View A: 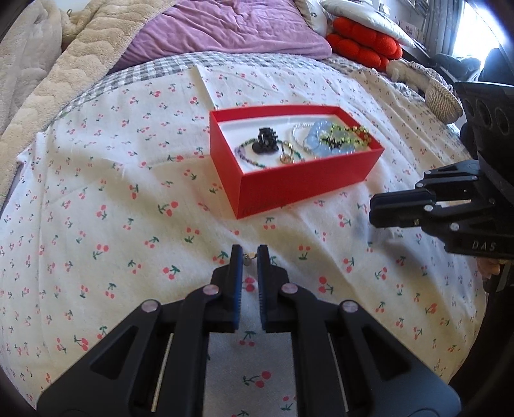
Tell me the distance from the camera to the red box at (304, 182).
about 0.167 m
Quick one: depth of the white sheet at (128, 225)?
about 0.149 m
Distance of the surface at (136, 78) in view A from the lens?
about 0.267 m
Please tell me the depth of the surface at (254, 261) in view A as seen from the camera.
about 0.148 m
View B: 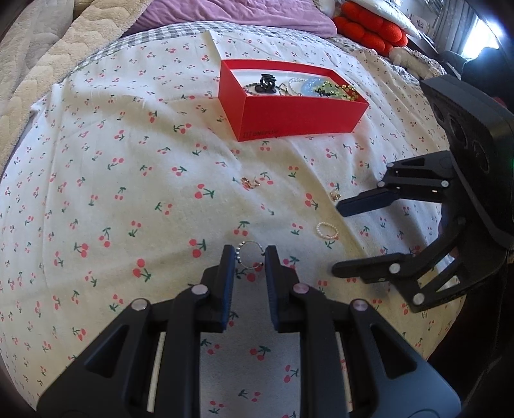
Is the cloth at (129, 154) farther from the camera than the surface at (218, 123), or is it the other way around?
the surface at (218, 123)
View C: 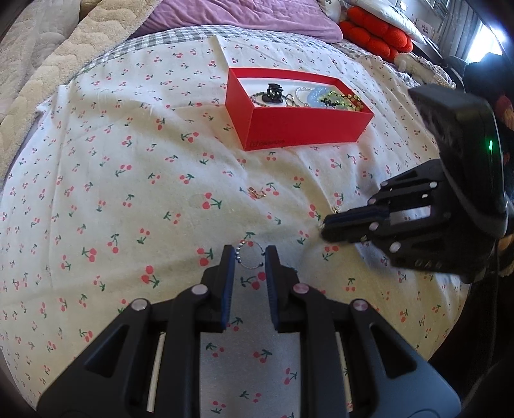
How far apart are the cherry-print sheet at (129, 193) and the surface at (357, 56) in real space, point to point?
about 0.791 m
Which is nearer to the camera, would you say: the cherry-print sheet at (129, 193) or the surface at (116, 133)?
the cherry-print sheet at (129, 193)
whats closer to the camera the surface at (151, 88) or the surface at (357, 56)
the surface at (151, 88)
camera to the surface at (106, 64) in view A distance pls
about 0.282 m
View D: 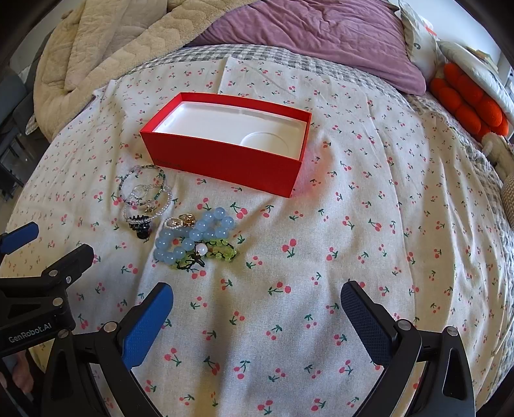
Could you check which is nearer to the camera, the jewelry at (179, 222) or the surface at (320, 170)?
the jewelry at (179, 222)
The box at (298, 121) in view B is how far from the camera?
about 0.197 m
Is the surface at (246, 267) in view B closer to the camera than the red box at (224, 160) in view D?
yes
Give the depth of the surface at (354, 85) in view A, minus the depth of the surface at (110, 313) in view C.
0.287 m
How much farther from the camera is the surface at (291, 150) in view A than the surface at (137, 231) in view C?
0.044 m
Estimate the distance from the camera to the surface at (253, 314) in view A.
about 0.122 m
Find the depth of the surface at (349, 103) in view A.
about 0.341 m
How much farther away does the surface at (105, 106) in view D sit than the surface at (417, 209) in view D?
about 0.116 m
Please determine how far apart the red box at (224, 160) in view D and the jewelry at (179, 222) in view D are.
about 0.076 m
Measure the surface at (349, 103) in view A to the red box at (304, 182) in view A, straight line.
about 0.307 m
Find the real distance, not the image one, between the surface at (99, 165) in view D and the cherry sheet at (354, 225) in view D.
about 0.349 m
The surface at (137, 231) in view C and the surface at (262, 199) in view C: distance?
about 0.111 m
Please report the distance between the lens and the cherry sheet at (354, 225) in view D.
about 0.199 m
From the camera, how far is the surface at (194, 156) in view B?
about 0.172 m
